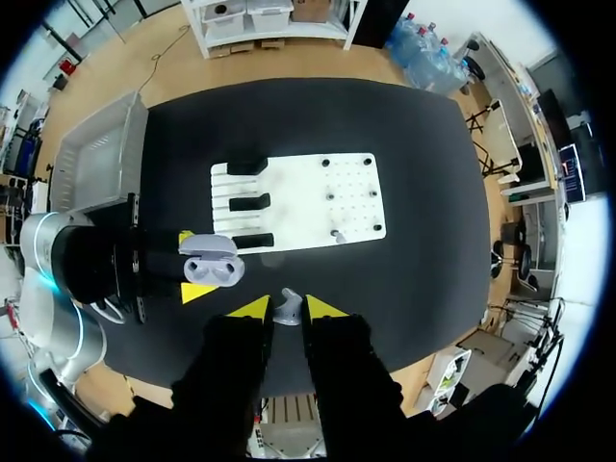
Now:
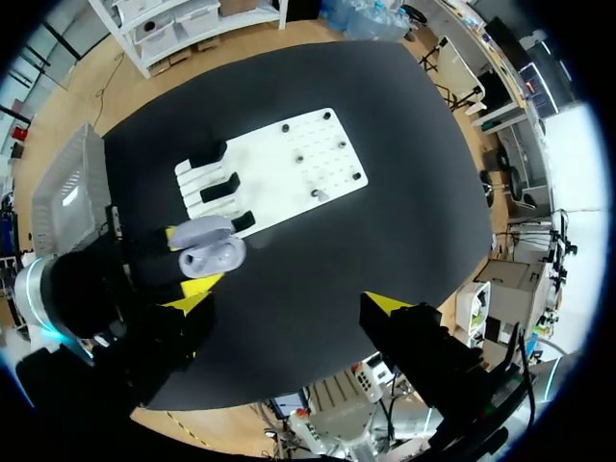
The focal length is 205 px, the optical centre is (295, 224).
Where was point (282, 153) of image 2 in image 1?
[316, 186]
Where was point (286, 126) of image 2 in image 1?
[327, 161]
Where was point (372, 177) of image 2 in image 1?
[391, 232]
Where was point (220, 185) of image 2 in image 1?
[250, 199]
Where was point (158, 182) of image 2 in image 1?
[192, 171]
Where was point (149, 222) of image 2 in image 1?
[172, 208]
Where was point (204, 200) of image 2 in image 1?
[231, 208]
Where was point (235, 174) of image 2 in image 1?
[267, 194]
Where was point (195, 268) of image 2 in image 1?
moved
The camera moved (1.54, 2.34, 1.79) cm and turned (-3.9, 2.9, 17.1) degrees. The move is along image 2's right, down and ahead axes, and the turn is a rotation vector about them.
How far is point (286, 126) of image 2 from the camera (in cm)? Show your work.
Same point in image 1: (327, 161)
Lens distortion: too large to triangulate
Estimated depth: about 30.3 cm
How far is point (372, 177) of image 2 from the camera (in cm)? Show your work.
Same point in image 1: (391, 232)
Lens distortion: too large to triangulate
Estimated depth: about 33.7 cm
